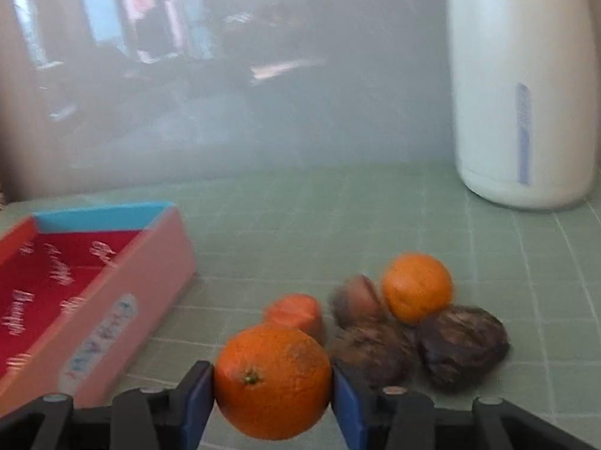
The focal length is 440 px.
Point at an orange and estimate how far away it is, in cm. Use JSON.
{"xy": [273, 380], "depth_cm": 11.3}
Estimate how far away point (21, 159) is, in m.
0.658
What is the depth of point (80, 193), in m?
0.653
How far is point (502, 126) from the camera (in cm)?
29.0
